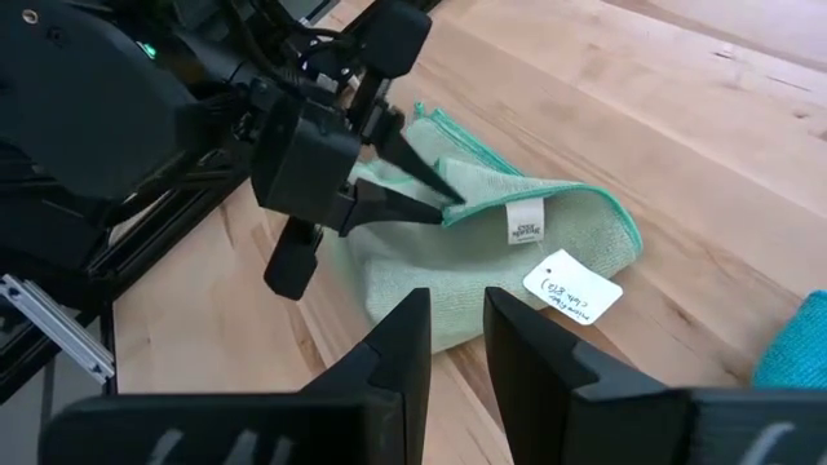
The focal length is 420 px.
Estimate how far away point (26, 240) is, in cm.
45.4
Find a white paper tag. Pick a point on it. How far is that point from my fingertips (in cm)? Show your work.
Where the fingertips would meet: at (461, 304), depth ≈ 10.9 cm
White paper tag: at (573, 287), depth ≈ 26.9 cm
Ahead = object depth − fingertip depth = 26.9 − 10.9 = 16.0 cm
Right of the fingertips ≈ 8.7 cm
Down from the fingertips ≈ 1.7 cm
Distance = √(ahead² + right² + down²) = √(16.0² + 8.7² + 1.7²) = 18.3 cm
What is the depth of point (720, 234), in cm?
25.6
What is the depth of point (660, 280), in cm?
25.9
